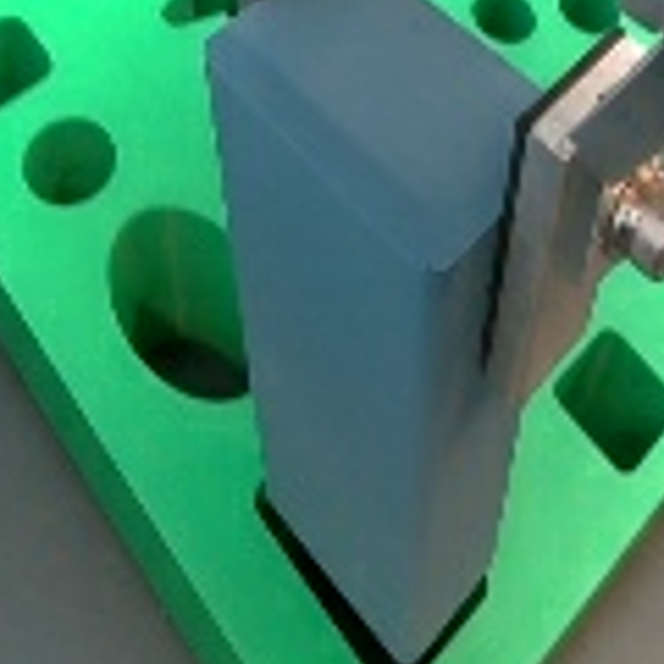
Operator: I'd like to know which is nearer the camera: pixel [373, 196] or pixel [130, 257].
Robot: Pixel [373, 196]
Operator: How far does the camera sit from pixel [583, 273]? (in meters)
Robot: 0.12m
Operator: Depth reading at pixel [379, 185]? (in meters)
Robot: 0.12m
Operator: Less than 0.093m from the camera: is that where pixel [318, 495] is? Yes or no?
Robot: No
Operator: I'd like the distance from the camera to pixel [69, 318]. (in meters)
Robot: 0.23m
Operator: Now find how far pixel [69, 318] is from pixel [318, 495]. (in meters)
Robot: 0.09m
